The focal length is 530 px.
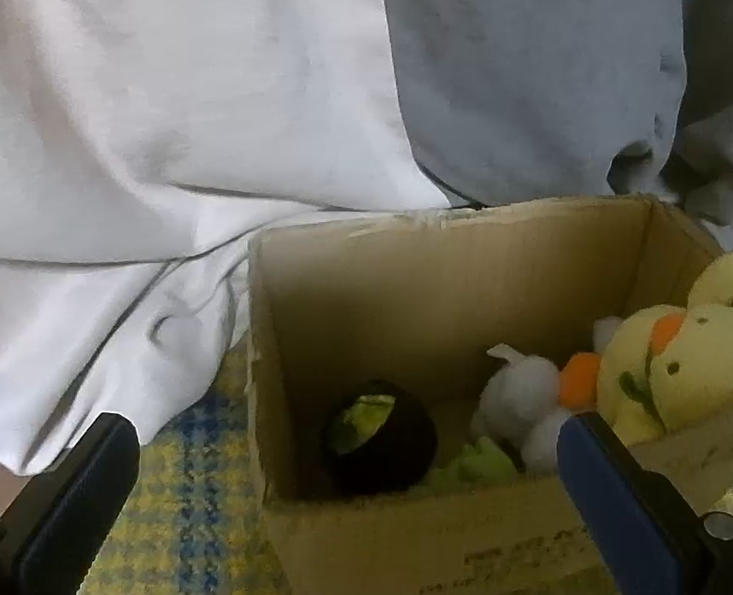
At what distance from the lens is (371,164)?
38.5 cm

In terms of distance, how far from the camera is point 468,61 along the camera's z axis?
319 millimetres

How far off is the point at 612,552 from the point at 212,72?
0.927 feet

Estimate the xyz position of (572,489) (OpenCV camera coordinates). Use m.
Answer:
(0.045, 0.042, 0.102)

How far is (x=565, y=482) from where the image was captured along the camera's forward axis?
107 millimetres

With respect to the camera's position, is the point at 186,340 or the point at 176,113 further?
the point at 186,340

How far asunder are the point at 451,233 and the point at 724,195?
0.895 ft

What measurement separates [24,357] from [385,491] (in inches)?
9.30

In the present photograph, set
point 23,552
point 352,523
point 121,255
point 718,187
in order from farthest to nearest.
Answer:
point 718,187 → point 121,255 → point 352,523 → point 23,552

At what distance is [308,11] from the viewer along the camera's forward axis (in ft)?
0.971

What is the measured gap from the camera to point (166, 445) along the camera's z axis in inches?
12.88

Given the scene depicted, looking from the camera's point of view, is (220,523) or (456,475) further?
(220,523)

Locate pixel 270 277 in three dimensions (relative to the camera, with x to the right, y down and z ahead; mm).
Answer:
(-47, -10, 256)

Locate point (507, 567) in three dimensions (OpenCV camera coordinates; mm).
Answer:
(61, 117, 200)

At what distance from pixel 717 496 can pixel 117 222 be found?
38.2 cm

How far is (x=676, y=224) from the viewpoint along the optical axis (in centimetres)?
25.6

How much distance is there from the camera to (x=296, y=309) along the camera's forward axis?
27.2cm

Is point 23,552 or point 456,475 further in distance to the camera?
point 456,475

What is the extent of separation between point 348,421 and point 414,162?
229mm

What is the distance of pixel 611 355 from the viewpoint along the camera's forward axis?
0.233 m

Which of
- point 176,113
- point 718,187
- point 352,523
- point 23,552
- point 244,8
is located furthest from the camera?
point 718,187

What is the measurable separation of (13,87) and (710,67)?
46.9 centimetres

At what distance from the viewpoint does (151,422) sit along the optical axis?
328 millimetres
